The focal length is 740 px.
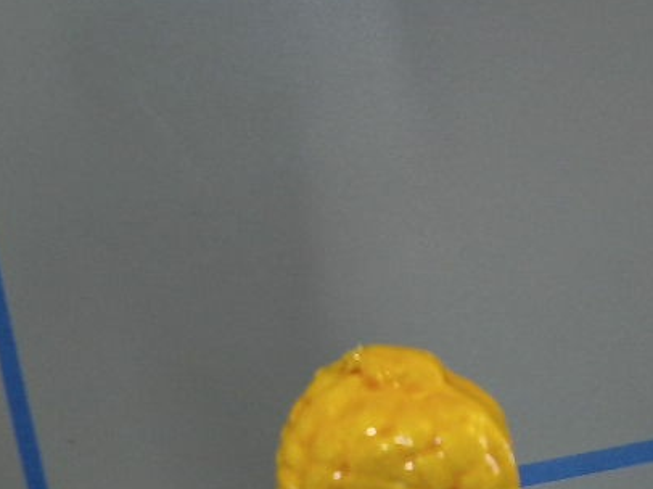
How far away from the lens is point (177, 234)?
14.37 inches

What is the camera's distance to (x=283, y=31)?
35.4 cm

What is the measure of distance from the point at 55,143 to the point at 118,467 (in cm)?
16.4

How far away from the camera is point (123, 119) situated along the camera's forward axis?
364 mm

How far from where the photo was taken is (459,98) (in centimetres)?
34.9

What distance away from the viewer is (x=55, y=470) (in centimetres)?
37.9

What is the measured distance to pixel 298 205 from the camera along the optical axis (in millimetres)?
359

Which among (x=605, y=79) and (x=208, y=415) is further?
(x=208, y=415)

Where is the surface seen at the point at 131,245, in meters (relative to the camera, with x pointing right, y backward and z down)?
(-0.097, -0.368, 0.000)

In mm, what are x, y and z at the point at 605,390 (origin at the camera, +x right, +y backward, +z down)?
(131, -351, 68)

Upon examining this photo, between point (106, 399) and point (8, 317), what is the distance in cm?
6.5

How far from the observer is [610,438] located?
353mm

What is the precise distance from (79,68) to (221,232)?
0.108m

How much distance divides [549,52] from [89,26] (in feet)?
0.733

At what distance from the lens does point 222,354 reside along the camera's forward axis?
1.204 feet

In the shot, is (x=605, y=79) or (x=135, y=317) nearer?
(x=605, y=79)

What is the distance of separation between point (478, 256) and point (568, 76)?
9.4 cm

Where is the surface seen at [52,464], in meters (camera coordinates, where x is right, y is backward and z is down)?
(-0.138, -0.379, 0.110)

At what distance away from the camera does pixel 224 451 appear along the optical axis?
14.57 inches

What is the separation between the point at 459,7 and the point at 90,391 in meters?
0.260
